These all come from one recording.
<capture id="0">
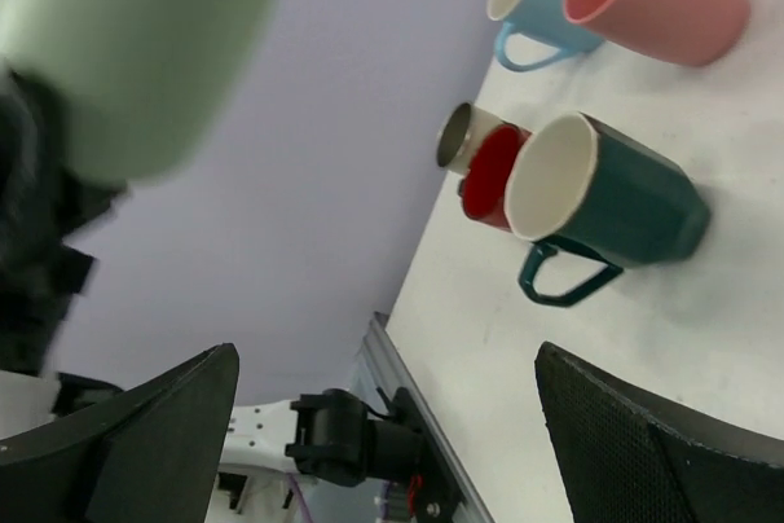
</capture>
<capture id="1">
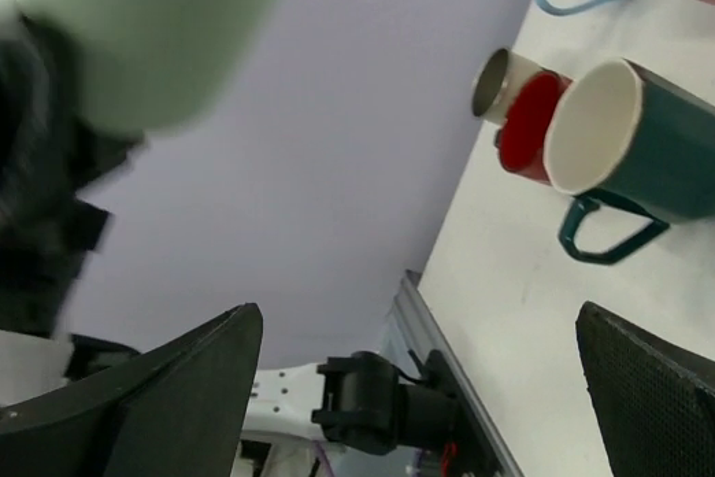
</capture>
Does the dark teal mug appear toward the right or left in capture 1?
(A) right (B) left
(A) right
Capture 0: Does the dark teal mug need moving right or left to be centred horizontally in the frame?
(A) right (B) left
(B) left
